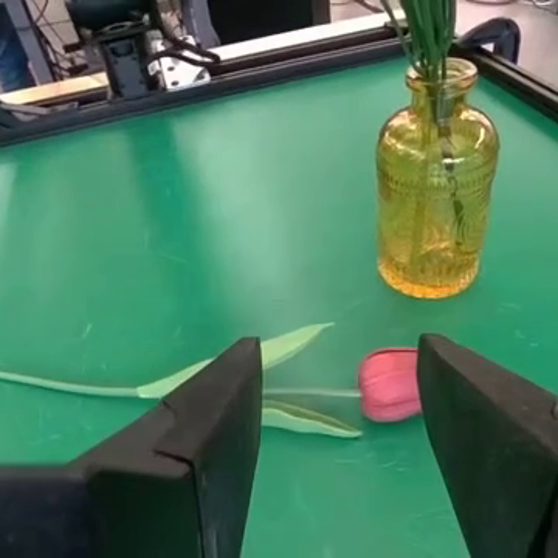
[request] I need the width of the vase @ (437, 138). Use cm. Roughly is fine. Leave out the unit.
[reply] 6
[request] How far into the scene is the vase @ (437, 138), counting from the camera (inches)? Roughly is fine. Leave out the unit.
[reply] 9
